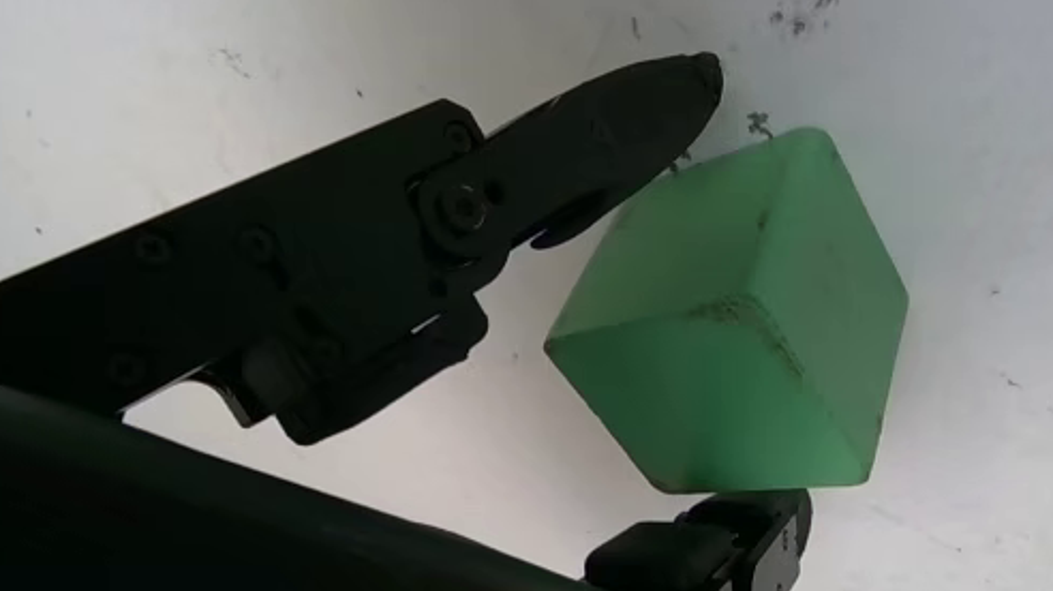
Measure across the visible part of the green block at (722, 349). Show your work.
True span ≈ 6.8 cm
Edges: (595, 413), (894, 264)
Span in the image = √((894 − 595)² + (413 − 264)²) = 334 px
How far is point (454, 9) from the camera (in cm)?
17.2
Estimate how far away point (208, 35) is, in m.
0.20
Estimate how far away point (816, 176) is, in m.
0.15
